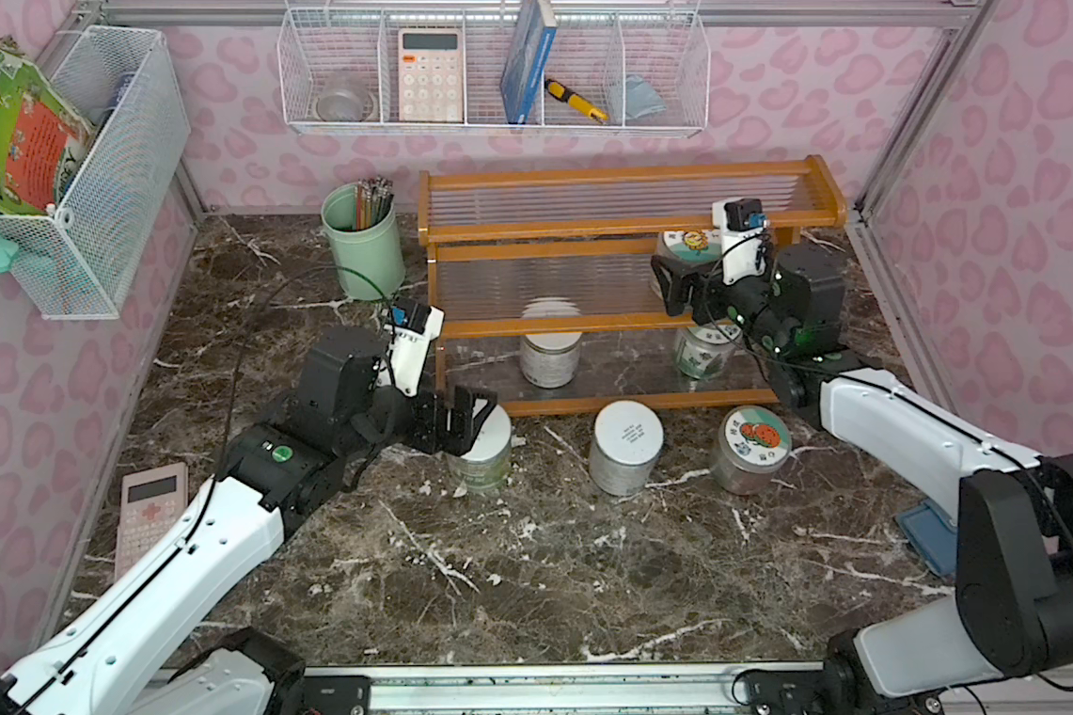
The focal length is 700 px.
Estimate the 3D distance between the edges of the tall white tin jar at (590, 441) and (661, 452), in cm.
8.4
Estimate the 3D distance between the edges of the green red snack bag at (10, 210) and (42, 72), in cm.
16.4
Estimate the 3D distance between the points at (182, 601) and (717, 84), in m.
0.975
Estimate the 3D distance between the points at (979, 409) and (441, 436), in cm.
81.4
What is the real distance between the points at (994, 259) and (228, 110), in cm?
115.1
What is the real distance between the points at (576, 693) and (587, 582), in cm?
11.6
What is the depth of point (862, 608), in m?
0.815
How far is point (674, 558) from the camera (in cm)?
85.5
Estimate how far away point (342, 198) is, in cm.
106.4
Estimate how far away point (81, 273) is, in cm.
76.1
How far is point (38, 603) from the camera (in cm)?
86.3
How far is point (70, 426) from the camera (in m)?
0.929
